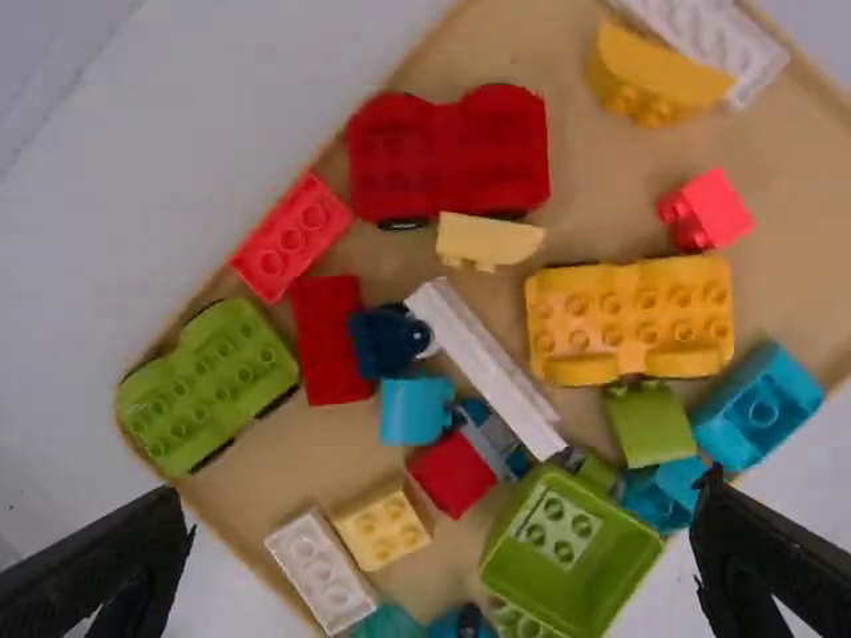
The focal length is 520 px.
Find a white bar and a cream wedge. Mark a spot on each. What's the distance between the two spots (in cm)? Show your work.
White bar: at (484, 368), depth: about 23.7 cm
Cream wedge: at (487, 242), depth: about 24.0 cm
Difference across the image: about 5.8 cm
Depth difference = 24.0 - 23.7 = 0.3 cm
Total distance = sqrt(difference across the image^2 + depth difference^2) = sqrt(5.8^2 + 0.3^2) = 5.8 cm
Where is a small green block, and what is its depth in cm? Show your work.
Pixel: (652, 423)
Edges: (636, 386), (661, 461)
Apparent size = sqrt((661 - 636)^2 + (461 - 386)^2) = 79 px
True size: about 3.8 cm
Distance from the camera = focal length * true size / apparent size = 520 * 3.8 / 79 = 25.0 cm
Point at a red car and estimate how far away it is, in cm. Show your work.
Pixel: (450, 152)
Edges: (350, 162), (547, 147)
Apparent size = sqrt((547 - 350)^2 + (162 - 147)^2) = 198 px
True size: about 9.4 cm
Distance from the camera = focal length * true size / apparent size = 520 * 9.4 / 198 = 24.7 cm
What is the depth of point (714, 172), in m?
0.23
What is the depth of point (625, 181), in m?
0.26
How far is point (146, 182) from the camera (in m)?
0.29
